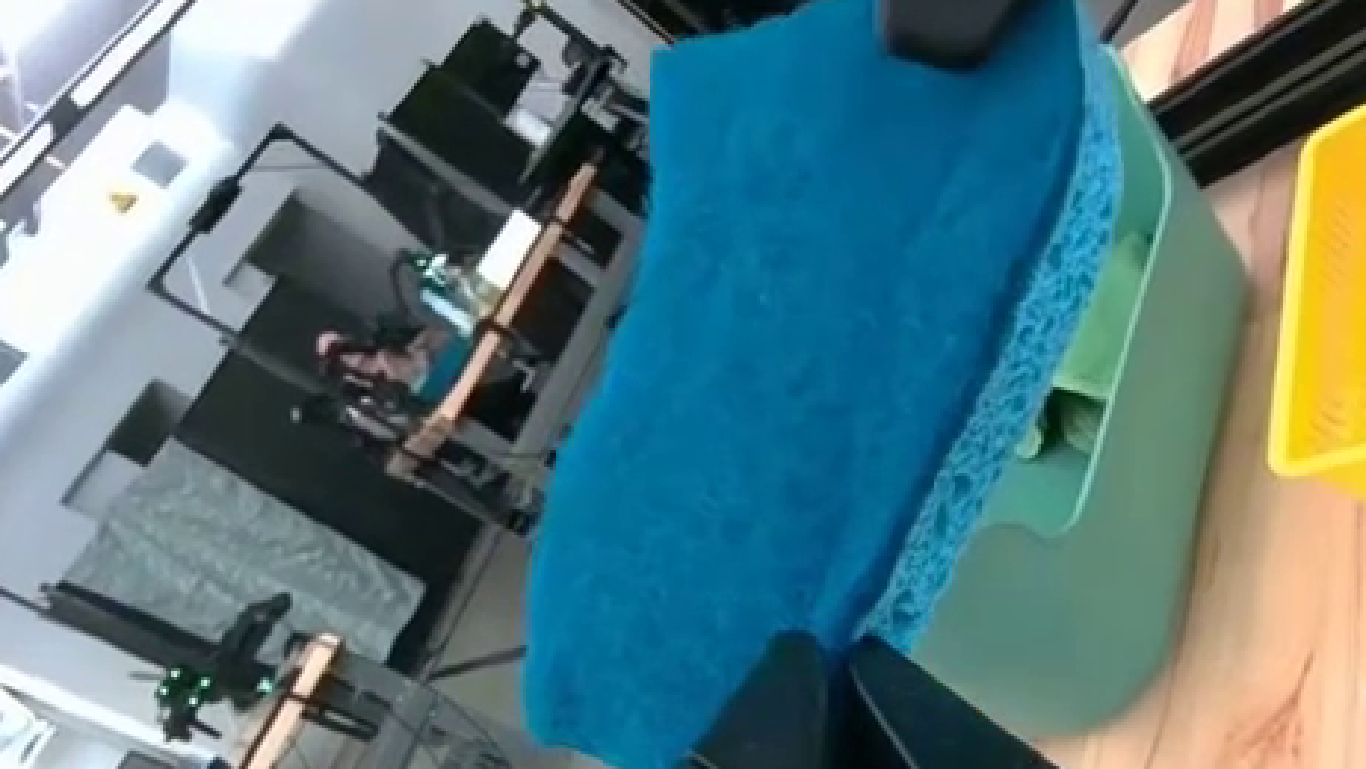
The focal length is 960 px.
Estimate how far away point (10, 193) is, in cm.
358.3
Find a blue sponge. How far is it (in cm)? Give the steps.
Pixel: (879, 223)
Opposite edges: (623, 322), (1025, 422)
Apparent size = √((1025 - 623)² + (422 - 322)²) = 414 px
True size ≈ 5.3 cm
Depth = focal length · true size / apparent size = 960 · 5.3 / 414 = 12.3 cm
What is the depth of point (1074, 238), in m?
0.107
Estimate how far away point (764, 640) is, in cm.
11.2
